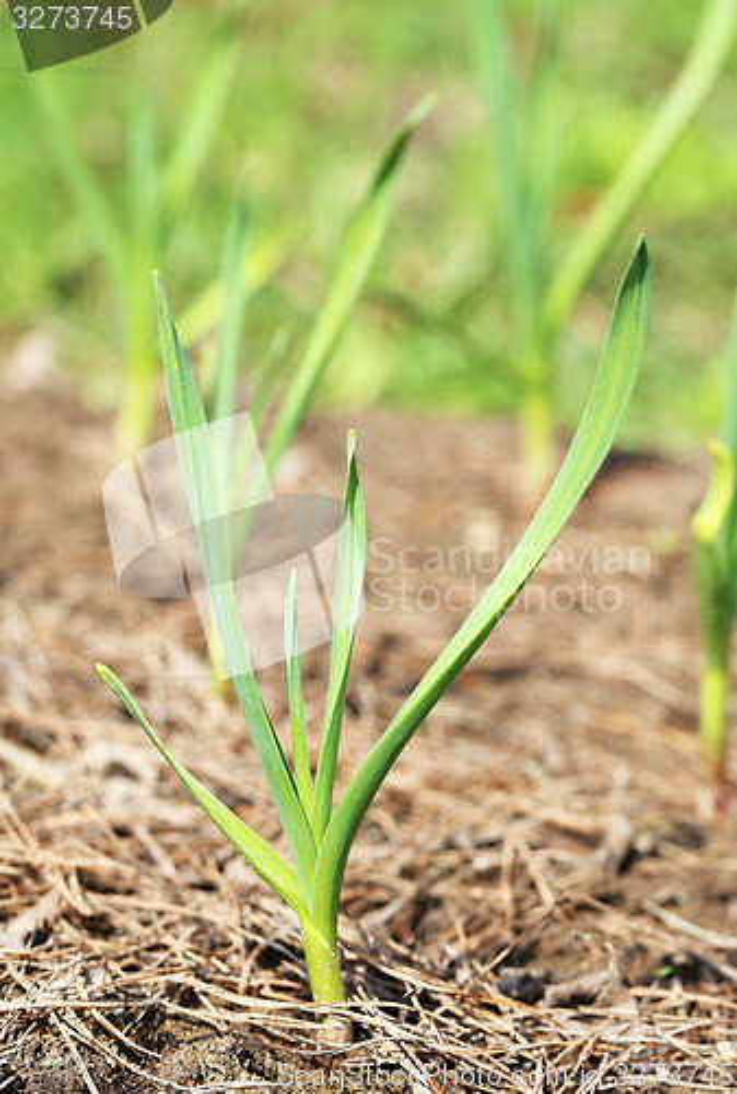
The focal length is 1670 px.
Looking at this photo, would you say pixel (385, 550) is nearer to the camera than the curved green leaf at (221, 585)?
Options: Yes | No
No
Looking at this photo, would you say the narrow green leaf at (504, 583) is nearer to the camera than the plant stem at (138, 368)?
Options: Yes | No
Yes
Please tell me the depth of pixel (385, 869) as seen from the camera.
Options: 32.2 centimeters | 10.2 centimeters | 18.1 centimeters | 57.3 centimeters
57.3 centimeters
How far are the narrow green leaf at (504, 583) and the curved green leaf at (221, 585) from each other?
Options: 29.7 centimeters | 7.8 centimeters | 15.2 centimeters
7.8 centimeters
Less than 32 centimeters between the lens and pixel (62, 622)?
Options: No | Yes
No
